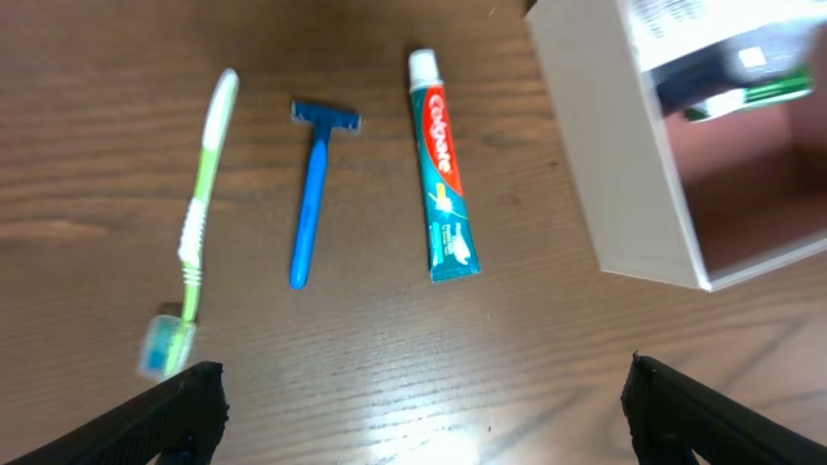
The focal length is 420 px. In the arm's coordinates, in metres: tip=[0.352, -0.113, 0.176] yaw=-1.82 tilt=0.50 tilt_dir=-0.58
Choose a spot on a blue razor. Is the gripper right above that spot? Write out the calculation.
Blue razor: at (328, 118)
Where the gripper would land: (364, 289)
Offset right in the image ~ -0.025 m
Offset up in the image ~ 0.106 m
Image right, in the arm's axes = (cos(yaw), sin(yaw)) = (cos(-1.82), sin(-1.82)) = (-0.247, -0.969)
Image up, in the arm's axes = (-sin(yaw), cos(yaw)) = (0.969, -0.247)
Move = offset right * image right + offset up * image up = -0.025 * (-0.247, -0.969) + 0.106 * (0.969, -0.247) = (0.109, -0.002) m
Goal = tip + move = (0.352, -0.113) + (0.109, -0.002) = (0.461, -0.115) m
Distance to move = sqrt(0.109**2 + (-0.002)**2) = 0.109 m
Lined up (within 0.02 m)? 0.109 >= 0.02, so no
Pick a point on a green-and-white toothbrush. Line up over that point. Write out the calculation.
Green-and-white toothbrush: at (171, 335)
Where the gripper would land: (364, 289)
Offset right in the image ~ -0.113 m
Offset up in the image ~ -0.026 m
Image right, in the arm's axes = (cos(yaw), sin(yaw)) = (cos(-1.82), sin(-1.82)) = (-0.247, -0.969)
Image up, in the arm's axes = (-sin(yaw), cos(yaw)) = (0.969, -0.247)
Move = offset right * image right + offset up * image up = -0.113 * (-0.247, -0.969) + (-0.026) * (0.969, -0.247) = (0.003, 0.116) m
Goal = tip + move = (0.352, -0.113) + (0.003, 0.116) = (0.355, 0.003) m
Distance to move = sqrt(0.003**2 + 0.116**2) = 0.116 m
Already lined up (within 0.02 m)? 0.116 >= 0.02, so no
